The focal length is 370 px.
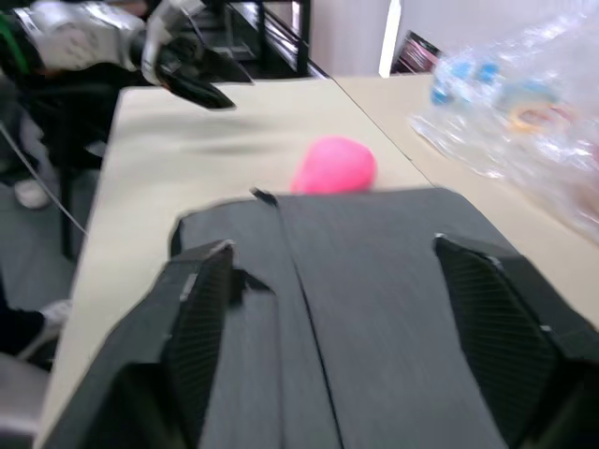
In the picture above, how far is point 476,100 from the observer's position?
0.601 m

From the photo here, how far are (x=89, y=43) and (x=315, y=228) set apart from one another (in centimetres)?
33.8

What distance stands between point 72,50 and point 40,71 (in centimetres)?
4.1

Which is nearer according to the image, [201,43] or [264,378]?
[264,378]

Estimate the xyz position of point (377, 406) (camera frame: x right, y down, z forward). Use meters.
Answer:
(0.041, 0.099, 0.195)

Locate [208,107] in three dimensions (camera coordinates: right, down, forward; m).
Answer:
(-0.111, -0.137, 0.444)

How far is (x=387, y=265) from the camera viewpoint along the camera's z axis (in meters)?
0.279

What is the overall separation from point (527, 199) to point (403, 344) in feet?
1.013

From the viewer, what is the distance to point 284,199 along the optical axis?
34.7cm

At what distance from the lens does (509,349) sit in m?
0.068

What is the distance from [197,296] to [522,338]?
0.059 metres

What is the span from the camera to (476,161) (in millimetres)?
488

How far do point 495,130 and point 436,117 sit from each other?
9.2 cm

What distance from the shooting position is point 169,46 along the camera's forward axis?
16.36 inches

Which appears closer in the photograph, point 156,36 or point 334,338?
point 334,338

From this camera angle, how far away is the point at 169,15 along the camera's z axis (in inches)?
15.75

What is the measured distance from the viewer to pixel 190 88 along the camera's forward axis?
1.397 ft

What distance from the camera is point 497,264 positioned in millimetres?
73

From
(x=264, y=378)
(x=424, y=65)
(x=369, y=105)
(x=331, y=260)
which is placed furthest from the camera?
(x=424, y=65)

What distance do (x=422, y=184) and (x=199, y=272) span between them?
16.27 inches

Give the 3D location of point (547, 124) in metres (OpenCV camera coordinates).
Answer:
(0.352, -0.137, 0.519)

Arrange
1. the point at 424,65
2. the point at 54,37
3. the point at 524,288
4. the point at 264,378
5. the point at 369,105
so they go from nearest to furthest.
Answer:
the point at 524,288
the point at 264,378
the point at 54,37
the point at 369,105
the point at 424,65
